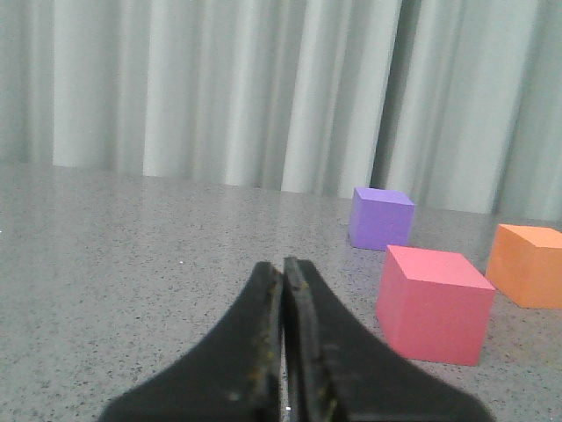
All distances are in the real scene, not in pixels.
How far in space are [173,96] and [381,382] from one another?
684 mm

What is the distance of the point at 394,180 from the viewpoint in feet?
2.38

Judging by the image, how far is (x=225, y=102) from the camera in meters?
0.70

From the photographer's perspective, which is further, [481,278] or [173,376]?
[481,278]

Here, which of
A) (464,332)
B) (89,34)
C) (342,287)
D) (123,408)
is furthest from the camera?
(89,34)

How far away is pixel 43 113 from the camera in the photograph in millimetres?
708

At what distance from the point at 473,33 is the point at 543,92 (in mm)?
158

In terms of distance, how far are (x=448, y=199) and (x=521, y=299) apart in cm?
36.0

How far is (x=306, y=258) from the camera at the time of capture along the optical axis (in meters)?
0.46

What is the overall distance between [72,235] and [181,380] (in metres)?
0.43

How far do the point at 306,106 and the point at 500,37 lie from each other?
0.32 metres

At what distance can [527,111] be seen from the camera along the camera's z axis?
0.73 m

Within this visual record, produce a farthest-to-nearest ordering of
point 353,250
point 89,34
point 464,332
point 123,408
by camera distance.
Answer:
point 89,34 > point 353,250 > point 464,332 > point 123,408

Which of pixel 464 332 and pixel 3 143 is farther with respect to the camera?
pixel 3 143

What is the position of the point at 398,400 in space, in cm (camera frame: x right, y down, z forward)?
(1.6, 2.8, 5.8)

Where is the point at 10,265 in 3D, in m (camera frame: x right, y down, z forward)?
(-0.229, 0.063, 0.367)

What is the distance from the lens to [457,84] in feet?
2.32

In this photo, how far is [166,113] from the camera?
69.7cm

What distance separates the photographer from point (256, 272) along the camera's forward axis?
112mm

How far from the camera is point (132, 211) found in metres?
0.54

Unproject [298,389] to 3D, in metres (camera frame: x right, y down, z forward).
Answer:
(0.003, 0.041, 0.089)

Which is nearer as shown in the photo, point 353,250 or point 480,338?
point 480,338

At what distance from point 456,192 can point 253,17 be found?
44.2 centimetres
